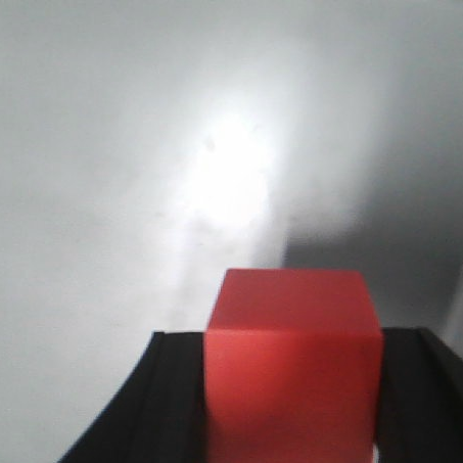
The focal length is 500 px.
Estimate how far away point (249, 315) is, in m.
0.105
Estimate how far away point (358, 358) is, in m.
0.101
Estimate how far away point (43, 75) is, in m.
0.198
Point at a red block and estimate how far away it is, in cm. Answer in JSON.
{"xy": [293, 341], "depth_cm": 10.0}
